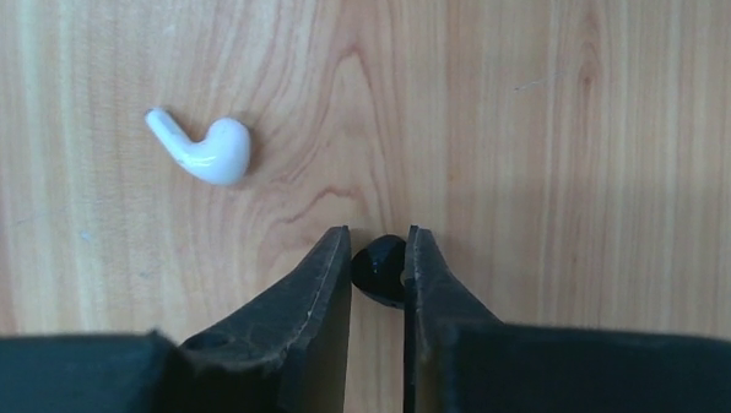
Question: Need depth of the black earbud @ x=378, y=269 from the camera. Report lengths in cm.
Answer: Depth: 14.5 centimeters.

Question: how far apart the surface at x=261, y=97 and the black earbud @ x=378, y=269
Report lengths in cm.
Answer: About 5.9 centimeters apart.

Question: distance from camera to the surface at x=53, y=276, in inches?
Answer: 6.3 inches.

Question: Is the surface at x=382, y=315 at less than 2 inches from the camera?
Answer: No.

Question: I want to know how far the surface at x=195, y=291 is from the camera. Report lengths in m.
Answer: It's 0.160 meters away.

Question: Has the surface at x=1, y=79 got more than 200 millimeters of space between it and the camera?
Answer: No.

